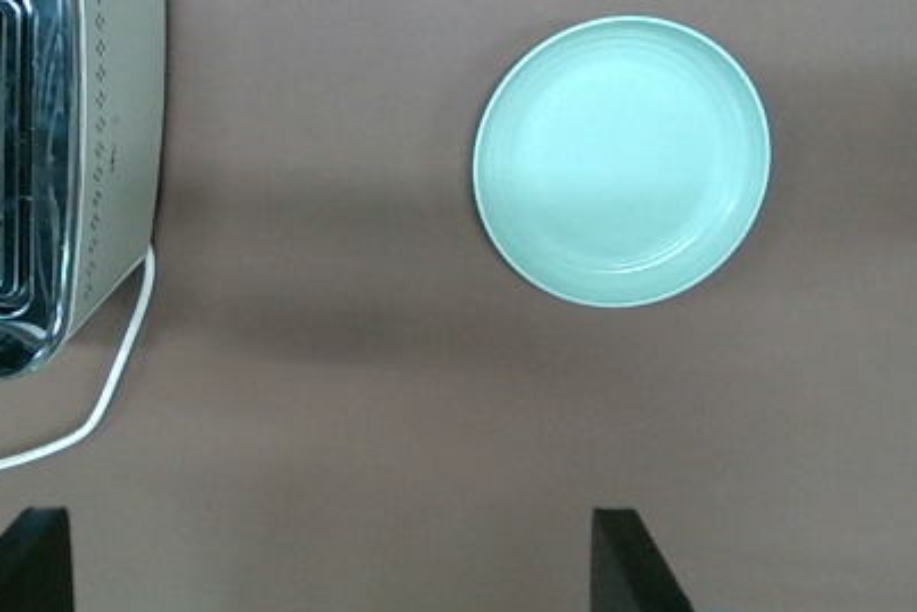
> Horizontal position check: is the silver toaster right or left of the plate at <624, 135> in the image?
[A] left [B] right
[A]
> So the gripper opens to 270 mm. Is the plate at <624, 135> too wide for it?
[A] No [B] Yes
[A]
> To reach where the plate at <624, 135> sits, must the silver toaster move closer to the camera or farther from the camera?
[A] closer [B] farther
[B]
